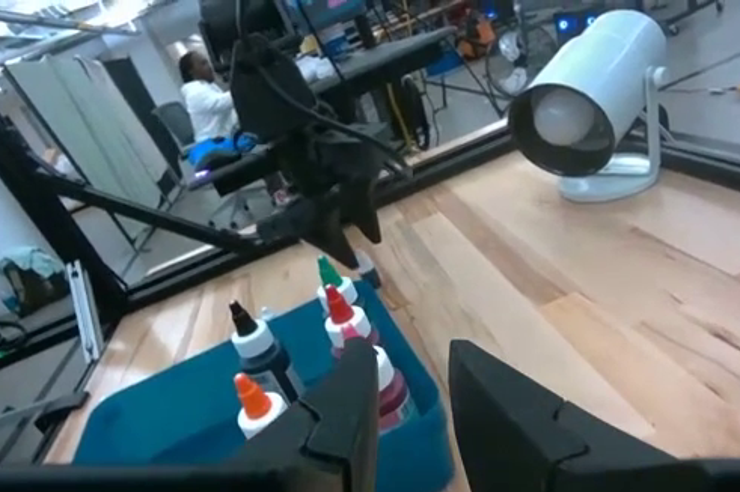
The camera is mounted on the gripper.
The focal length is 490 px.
Input: Which way, right or left, should you tell someone standing in front of the camera and facing it to turn so the small white cap seen at (x=252, y=345) is straight ahead?
[A] right [B] left
Output: A
Input: If you faced the camera, which of your ears, right or left, would be nearer to the blue container seen at (x=165, y=422)?
[A] right [B] left
Output: A
Input: Would taping a card over the left half of the image leave the blue container seen at (x=165, y=422) mostly uncovered?
[A] yes [B] no
Output: B
